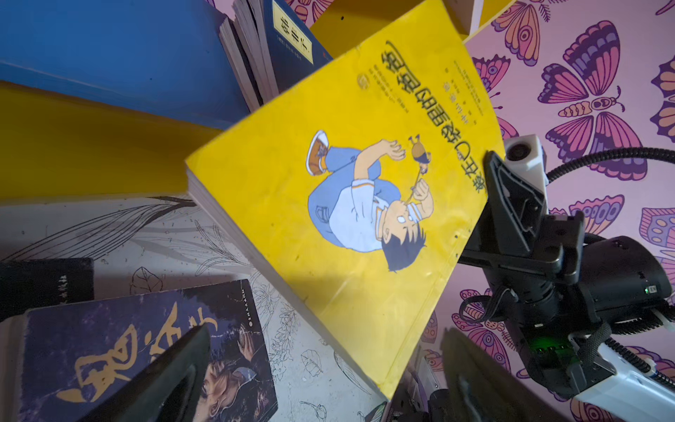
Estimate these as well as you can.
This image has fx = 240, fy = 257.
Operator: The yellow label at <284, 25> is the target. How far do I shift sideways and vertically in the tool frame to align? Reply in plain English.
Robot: Aligning the claw with the yellow label at <284, 25> in the tool frame takes 4.4 cm left and 14.4 cm up.
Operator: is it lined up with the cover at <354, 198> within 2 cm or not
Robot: Nope
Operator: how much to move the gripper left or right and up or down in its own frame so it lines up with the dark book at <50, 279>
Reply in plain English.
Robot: To center the dark book at <50, 279> on the tool axis, the gripper moves 18.7 cm left and 2.7 cm down.
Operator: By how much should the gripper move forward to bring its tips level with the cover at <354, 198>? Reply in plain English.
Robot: Only counting the approach direction, the cover at <354, 198> is forward of the fingertip plane by 5.3 cm.
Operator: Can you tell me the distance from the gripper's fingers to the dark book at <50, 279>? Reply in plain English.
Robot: The separation between the fingertips and the dark book at <50, 279> measures 19.9 cm.
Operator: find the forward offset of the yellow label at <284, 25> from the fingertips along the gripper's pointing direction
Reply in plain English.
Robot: Along the gripper's pointing direction, the yellow label at <284, 25> lies ahead of the fingertips by 29.4 cm.
